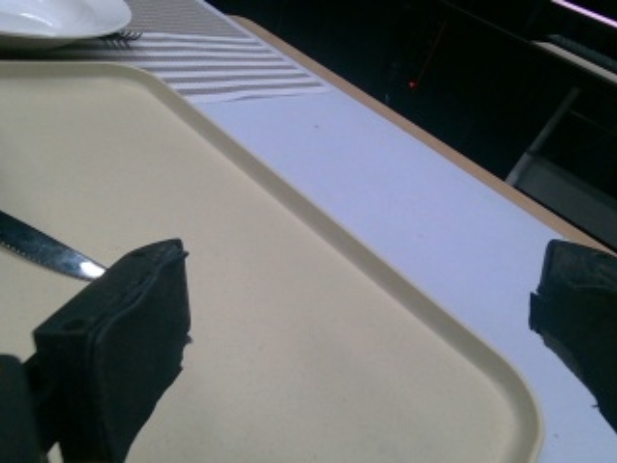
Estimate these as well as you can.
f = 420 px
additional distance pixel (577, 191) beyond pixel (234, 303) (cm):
134.4
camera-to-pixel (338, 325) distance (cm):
21.6
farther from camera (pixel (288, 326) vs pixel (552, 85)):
pixel (552, 85)
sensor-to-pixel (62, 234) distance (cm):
20.4
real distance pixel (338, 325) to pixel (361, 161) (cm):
19.8
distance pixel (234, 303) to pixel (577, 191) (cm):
172.3
